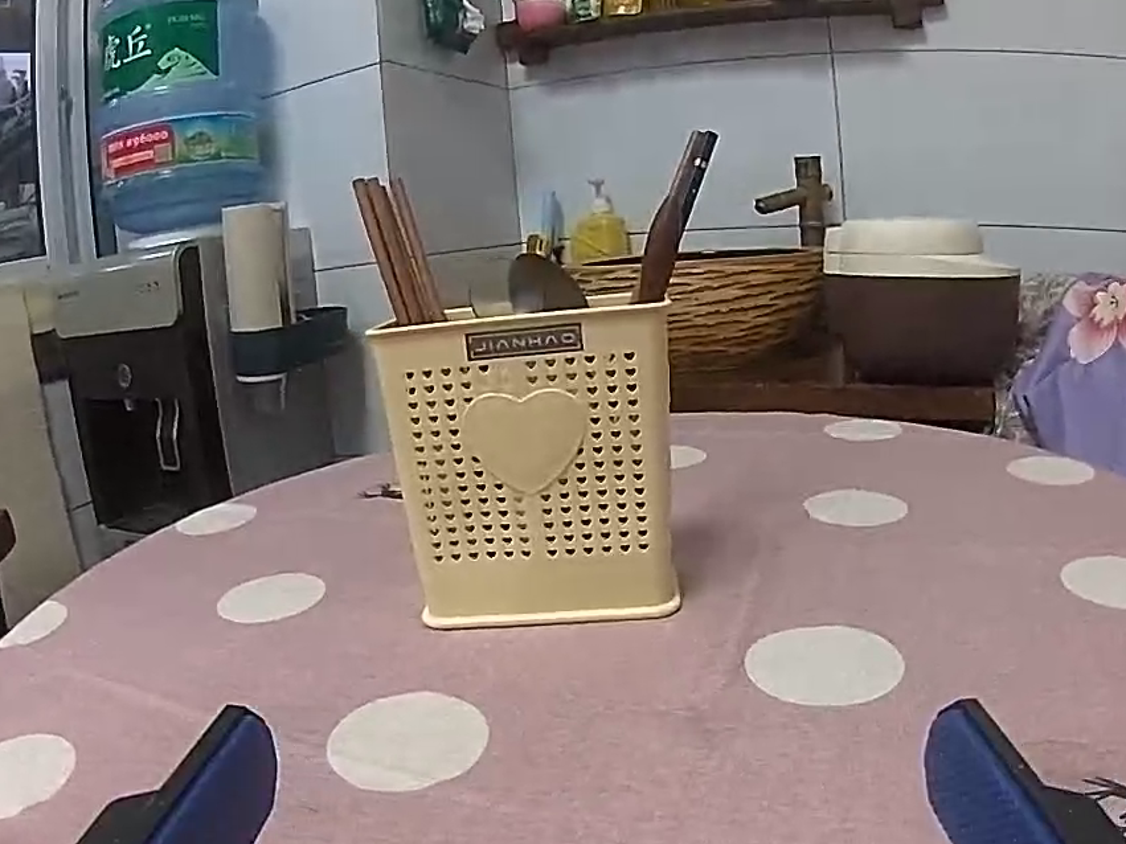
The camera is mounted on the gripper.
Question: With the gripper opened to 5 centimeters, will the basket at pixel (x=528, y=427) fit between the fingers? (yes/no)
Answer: No

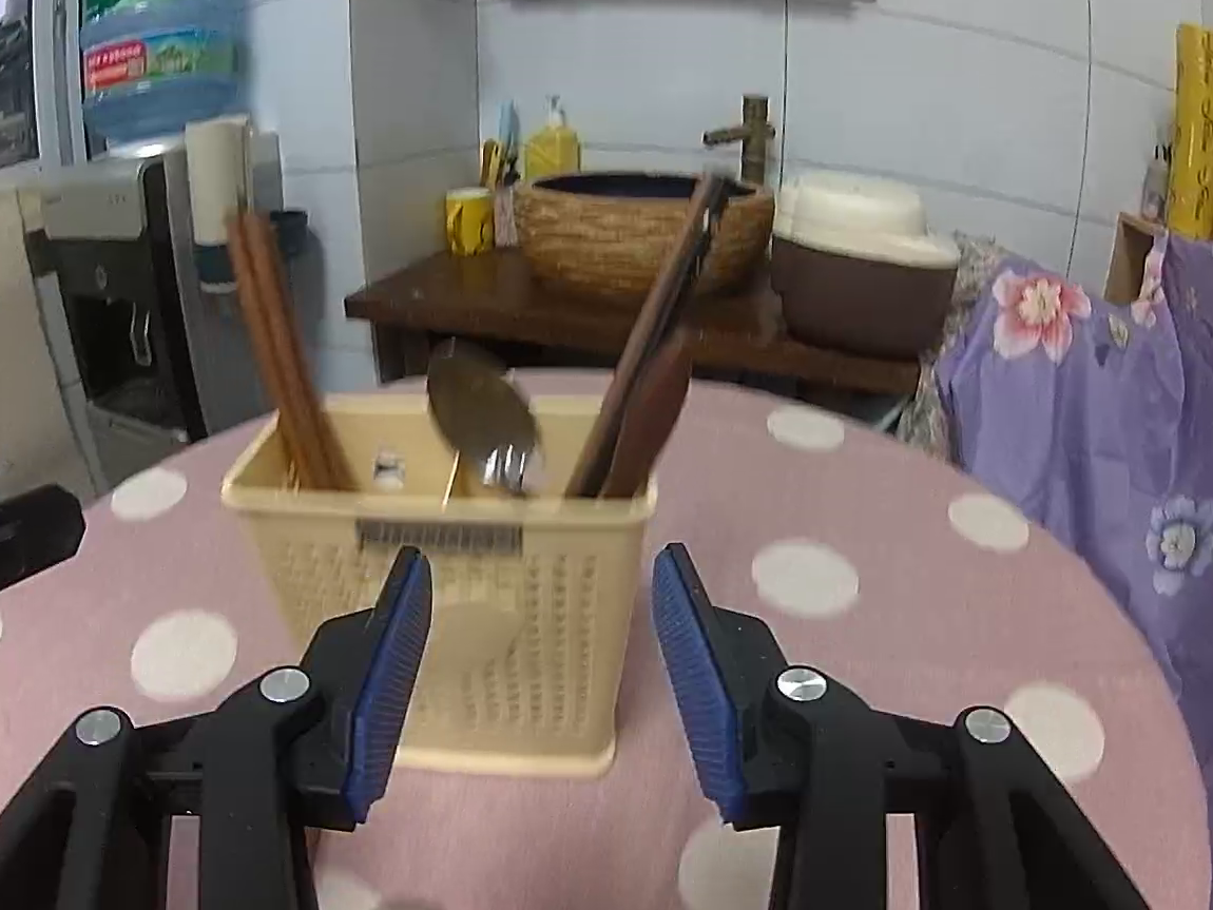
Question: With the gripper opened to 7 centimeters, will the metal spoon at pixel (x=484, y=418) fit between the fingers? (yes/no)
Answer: Yes

